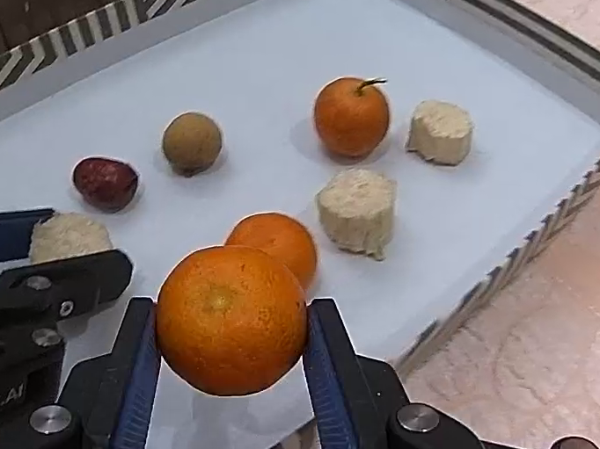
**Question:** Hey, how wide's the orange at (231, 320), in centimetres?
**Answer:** 3.2

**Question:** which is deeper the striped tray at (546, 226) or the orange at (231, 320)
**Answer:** striped tray

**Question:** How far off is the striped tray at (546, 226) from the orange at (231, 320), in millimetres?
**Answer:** 113

